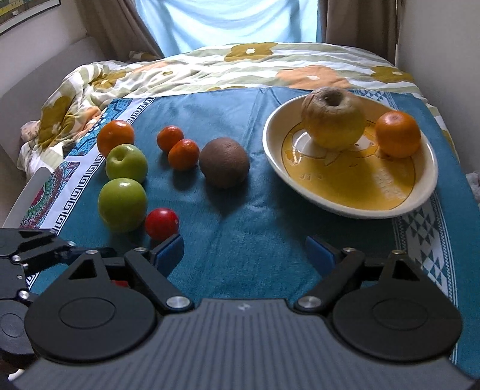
the kiwi at (224, 163) width (real): 0.049 m.
distance camera to the flowered quilt at (85, 92): 0.907 m.
the round orange at (397, 130) camera distance: 0.196 m.
